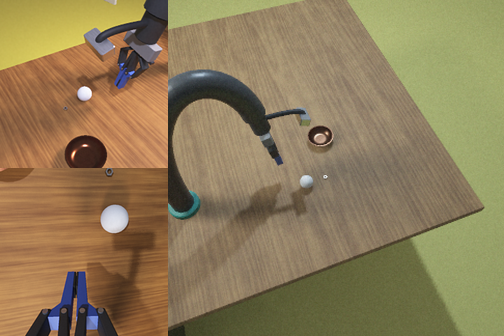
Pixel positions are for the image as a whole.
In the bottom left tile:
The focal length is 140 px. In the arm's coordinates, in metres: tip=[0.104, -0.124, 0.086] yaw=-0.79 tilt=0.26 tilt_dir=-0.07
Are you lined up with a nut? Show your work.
Nut: at (110, 169)
Where the gripper would land: (70, 256)
Gap right in the image ≈ 0.060 m
Gap up in the image ≈ 0.128 m
Image right, in the arm's axes = (cos(yaw), sin(yaw)) = (cos(-0.79), sin(-0.79)) = (0.704, -0.710)
Image up, in the arm's axes = (-sin(yaw), cos(yaw)) = (0.710, 0.704)
Move = gap right * image right + gap up * image up = 0.060 * (0.704, -0.710) + 0.128 * (0.710, 0.704) = (0.133, 0.048) m
Goal = tip + move = (0.104, -0.124) + (0.133, 0.048) = (0.237, -0.076) m
Length of the move = sqrt(0.133^2 + 0.048^2) = 0.141 m
Lined up (within 0.02 m)? 0.141 >= 0.02, so no
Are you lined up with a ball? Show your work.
Ball: at (114, 218)
Where the gripper would land: (70, 256)
Gap right in the image ≈ 0.056 m
Gap up in the image ≈ 0.064 m
Image right, in the arm's axes = (cos(yaw), sin(yaw)) = (cos(-0.79), sin(-0.79)) = (0.704, -0.710)
Image up, in the arm's axes = (-sin(yaw), cos(yaw)) = (0.710, 0.704)
Move = gap right * image right + gap up * image up = 0.056 * (0.704, -0.710) + 0.064 * (0.710, 0.704) = (0.085, 0.005) m
Goal = tip + move = (0.104, -0.124) + (0.085, 0.005) = (0.189, -0.119) m
Length of the move = sqrt(0.085^2 + 0.005^2) = 0.085 m
Lined up (within 0.02 m)? 0.085 >= 0.02, so no
